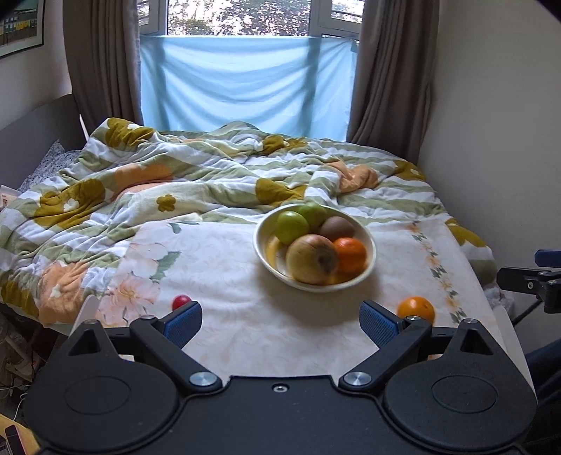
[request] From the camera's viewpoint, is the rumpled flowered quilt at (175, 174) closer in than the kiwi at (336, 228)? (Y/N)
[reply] N.
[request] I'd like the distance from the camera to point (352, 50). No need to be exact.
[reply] Roughly 45 in.
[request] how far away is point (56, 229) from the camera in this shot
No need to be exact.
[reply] Roughly 25 in.
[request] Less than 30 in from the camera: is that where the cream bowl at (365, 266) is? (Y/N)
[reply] Y.
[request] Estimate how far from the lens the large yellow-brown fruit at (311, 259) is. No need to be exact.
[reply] Roughly 13 in.
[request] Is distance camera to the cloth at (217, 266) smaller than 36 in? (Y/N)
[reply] Y.
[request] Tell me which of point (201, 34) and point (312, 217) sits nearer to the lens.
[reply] Point (312, 217).
